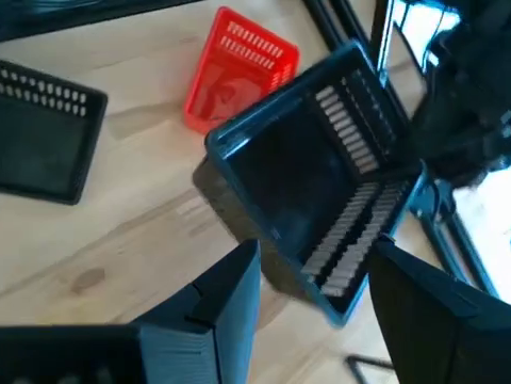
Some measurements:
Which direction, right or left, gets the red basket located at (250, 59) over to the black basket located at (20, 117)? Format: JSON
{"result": "left"}
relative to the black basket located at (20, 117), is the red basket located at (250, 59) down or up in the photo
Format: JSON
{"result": "up"}
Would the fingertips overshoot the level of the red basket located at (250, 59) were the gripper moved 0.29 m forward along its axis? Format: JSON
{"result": false}
